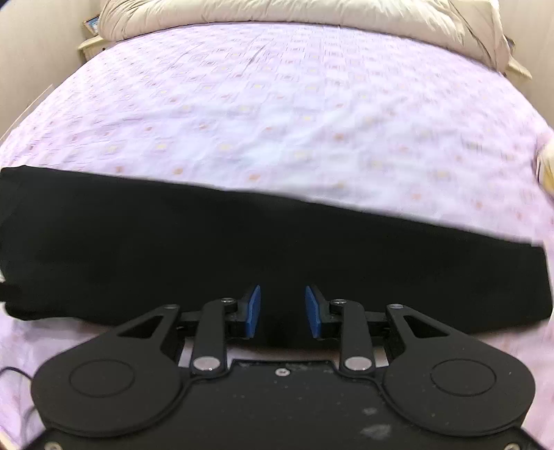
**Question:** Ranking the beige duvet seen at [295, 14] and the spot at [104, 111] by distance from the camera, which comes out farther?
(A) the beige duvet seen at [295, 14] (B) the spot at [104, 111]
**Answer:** A

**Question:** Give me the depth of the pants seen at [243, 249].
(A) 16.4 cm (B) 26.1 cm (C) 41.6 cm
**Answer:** A

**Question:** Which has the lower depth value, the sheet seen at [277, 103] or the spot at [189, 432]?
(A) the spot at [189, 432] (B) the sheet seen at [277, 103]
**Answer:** A

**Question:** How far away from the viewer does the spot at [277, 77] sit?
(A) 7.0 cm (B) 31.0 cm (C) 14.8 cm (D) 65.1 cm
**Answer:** B

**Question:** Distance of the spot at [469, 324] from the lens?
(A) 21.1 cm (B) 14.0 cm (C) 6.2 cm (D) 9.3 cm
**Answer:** B

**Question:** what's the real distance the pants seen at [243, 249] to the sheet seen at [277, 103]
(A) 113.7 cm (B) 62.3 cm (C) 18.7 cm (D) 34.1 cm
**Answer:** C

